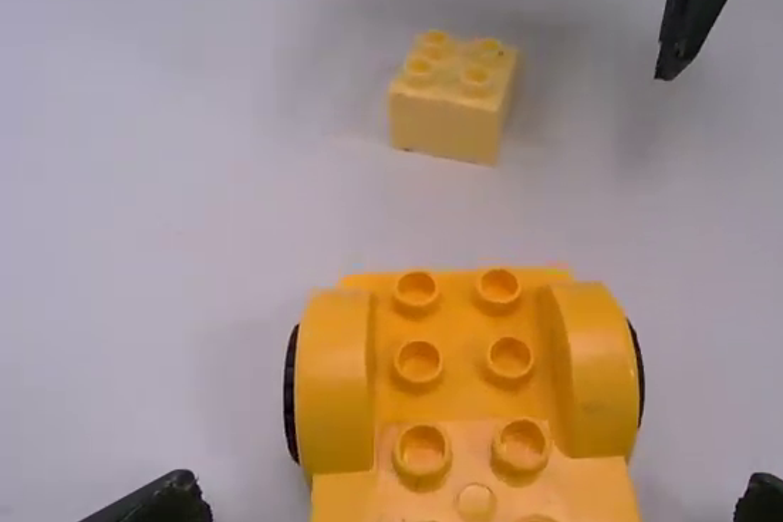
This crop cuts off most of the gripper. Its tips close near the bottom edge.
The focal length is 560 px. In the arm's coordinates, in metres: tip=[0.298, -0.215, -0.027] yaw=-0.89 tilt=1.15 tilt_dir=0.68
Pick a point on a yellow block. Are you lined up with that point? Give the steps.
Yellow block: at (452, 87)
Going straight down, the gripper lands at: (469, 504)
Error right in the image ≈ -0.004 m
Error up in the image ≈ 0.110 m
Image right, in the arm's axes = (cos(yaw), sin(yaw)) = (cos(-0.89), sin(-0.89)) = (0.629, -0.777)
Image up, in the arm's axes = (-sin(yaw), cos(yaw)) = (0.777, 0.629)
Move = error right × image right + error up × image up = -0.004 × (0.629, -0.777) + 0.110 × (0.777, 0.629) = (0.083, 0.072) m
New position = tip + move = (0.298, -0.215) + (0.083, 0.072) = (0.381, -0.143) m
Length of the move = √(0.083² + 0.072²) = 0.110 m
Lined up (within 0.02 m)? 0.110 ≥ 0.02, so no
